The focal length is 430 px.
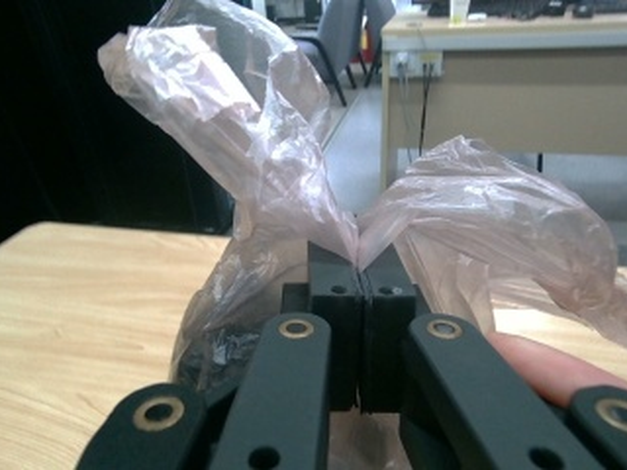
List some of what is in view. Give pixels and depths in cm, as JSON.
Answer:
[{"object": "bag", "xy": [289, 177], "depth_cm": 10.0}]

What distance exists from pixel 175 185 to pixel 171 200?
0.227 ft

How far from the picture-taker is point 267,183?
0.325 ft

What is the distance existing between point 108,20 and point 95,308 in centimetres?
110.1

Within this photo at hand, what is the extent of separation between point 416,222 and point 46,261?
54.6 cm

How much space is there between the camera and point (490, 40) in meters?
1.310

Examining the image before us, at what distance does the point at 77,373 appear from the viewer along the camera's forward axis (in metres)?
0.369

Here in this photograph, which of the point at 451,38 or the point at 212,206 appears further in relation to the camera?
the point at 212,206

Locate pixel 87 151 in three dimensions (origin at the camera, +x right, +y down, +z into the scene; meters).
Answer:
(-0.744, -0.274, 1.388)

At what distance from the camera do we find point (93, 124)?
1.374 m

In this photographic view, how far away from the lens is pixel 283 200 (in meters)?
0.099

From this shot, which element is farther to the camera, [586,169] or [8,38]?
[586,169]

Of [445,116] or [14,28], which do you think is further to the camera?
[445,116]

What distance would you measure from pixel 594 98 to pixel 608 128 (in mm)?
115

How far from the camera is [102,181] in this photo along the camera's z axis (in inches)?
57.36

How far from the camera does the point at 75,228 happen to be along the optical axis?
58.9cm

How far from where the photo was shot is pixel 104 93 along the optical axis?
4.365 feet

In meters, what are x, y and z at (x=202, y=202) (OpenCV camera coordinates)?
(-0.395, -0.115, 1.518)
